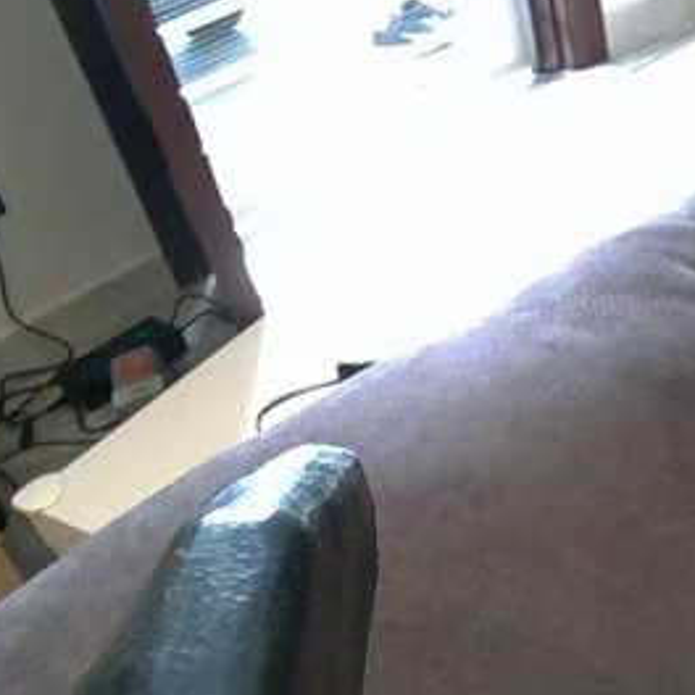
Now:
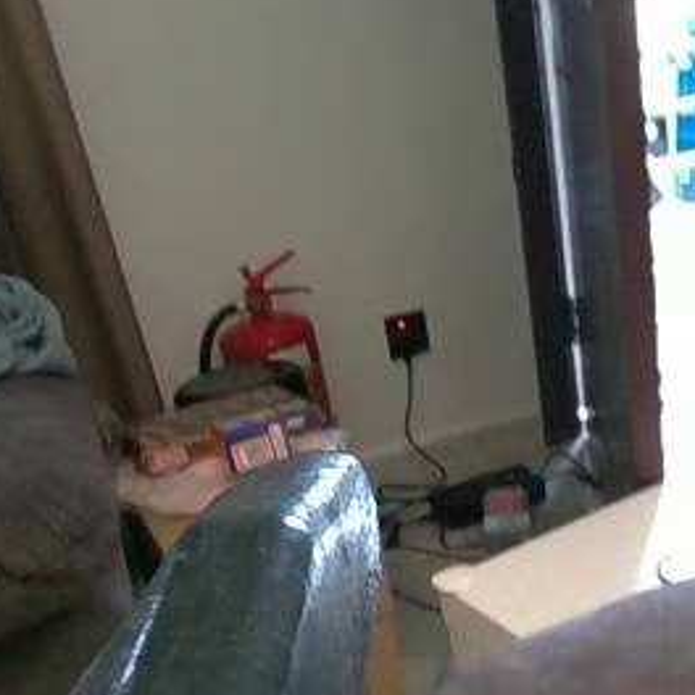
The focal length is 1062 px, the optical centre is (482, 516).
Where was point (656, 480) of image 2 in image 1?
[257, 317]
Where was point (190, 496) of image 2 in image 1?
out of view
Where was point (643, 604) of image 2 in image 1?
[126, 528]
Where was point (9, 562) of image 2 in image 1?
out of view
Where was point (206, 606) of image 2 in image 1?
on the gripper
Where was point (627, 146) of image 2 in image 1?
out of view
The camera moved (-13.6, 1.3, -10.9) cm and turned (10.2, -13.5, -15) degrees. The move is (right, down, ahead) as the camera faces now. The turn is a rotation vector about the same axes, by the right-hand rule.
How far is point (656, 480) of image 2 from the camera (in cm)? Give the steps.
In image 1: (257, 317)
Lens distortion: small
With the camera's turn undone = (257, 317) rotated by (-10.2, 13.5, 15) degrees = (543, 492)
Disparity in x = 543 - 656 = -113 px
Pixels from centre = 543 - 482 = 61 px
Depth = (focal length · move right - pixels from centre · move ahead) / disparity = (1062 · (-13.6) - 61 · (-10.9)) / (-113) = (-14443.2 - (-664.9)) / (-113) = -13778.3 / (-113) = 121.9 cm
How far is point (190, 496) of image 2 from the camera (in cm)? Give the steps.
In image 1: out of view, so can't triangulate
Depth ≈ 114.3 cm
